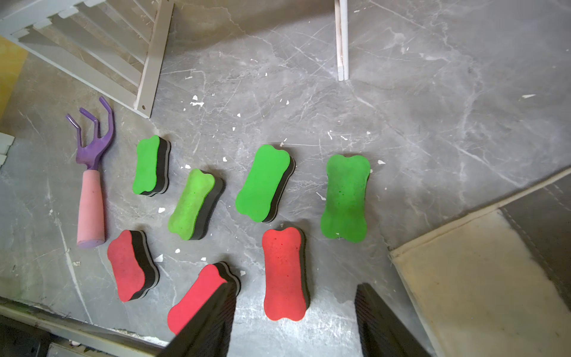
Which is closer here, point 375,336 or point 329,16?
point 375,336

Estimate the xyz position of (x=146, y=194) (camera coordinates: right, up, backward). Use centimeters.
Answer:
(-18.8, -1.8, -25.8)

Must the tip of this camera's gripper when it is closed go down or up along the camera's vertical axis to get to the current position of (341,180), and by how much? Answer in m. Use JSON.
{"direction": "up", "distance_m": 0.050}

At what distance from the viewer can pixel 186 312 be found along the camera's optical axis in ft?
0.63

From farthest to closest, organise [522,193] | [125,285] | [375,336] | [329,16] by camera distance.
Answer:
[329,16]
[125,285]
[522,193]
[375,336]

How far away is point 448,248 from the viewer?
15.9 cm

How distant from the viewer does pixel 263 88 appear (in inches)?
10.04

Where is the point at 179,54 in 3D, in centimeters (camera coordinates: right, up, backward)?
(-17.6, 18.4, -31.5)

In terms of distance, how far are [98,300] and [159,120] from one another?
0.23 m

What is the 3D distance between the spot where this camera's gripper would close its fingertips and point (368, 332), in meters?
0.03

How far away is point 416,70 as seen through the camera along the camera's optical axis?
0.21 metres

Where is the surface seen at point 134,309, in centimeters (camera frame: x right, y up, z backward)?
(-18.3, -14.1, -23.3)

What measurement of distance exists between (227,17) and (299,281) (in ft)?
1.16

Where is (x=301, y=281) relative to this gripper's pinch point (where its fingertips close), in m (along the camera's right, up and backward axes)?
(0.008, -0.031, -0.079)

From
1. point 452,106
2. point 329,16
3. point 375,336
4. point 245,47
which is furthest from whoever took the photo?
point 245,47

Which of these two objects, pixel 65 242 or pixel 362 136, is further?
pixel 65 242

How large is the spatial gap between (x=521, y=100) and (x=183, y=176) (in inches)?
13.94

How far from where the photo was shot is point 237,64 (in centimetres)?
27.7

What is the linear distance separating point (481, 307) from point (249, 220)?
0.20 metres

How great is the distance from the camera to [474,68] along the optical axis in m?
0.19

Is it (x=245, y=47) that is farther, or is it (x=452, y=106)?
(x=245, y=47)

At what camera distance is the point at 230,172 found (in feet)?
0.79

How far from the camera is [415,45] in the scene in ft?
0.70

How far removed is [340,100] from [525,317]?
219mm

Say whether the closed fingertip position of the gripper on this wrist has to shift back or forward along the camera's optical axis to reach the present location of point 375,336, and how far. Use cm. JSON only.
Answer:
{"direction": "back", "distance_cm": 2.0}

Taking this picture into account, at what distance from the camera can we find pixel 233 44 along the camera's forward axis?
28.8 cm

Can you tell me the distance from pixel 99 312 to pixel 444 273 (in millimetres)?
376
